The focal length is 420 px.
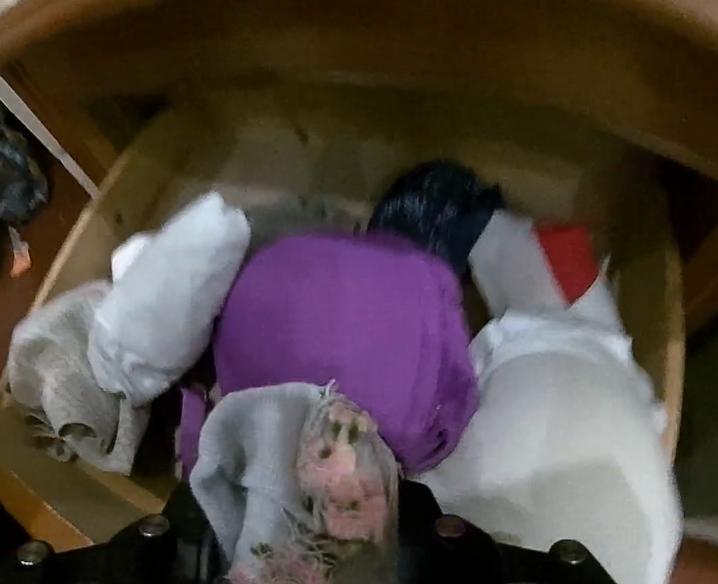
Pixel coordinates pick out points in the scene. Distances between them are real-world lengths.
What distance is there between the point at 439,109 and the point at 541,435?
227 mm

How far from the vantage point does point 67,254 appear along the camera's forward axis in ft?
0.734

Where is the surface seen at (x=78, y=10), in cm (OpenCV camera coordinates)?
(-9.2, -10.5, 9.7)

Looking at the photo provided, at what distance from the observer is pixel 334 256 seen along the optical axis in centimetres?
17.9

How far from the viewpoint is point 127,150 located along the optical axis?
259 mm

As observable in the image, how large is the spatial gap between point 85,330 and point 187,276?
0.203ft

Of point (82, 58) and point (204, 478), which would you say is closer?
point (204, 478)

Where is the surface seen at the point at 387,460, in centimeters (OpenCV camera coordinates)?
(0.7, 3.8, 9.0)

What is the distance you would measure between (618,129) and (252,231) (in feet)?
0.666

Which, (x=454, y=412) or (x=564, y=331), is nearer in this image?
(x=454, y=412)

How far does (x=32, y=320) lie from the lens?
6.63 inches

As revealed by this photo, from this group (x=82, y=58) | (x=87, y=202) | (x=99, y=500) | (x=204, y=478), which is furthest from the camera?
(x=87, y=202)

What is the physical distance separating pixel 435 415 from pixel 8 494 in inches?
6.53

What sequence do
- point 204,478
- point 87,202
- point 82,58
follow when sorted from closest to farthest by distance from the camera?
point 204,478, point 82,58, point 87,202

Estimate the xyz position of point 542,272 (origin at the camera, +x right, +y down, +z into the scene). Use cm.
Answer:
(9.3, -1.1, 19.5)

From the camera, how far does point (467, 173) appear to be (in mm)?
251

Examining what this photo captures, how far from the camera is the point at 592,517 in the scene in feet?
0.302

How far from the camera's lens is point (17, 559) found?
47mm

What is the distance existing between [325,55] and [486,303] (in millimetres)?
154

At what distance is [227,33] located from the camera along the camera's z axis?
13.6cm

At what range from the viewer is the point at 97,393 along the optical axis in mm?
146

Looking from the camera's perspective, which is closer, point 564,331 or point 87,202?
point 564,331

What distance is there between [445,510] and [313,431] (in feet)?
0.201
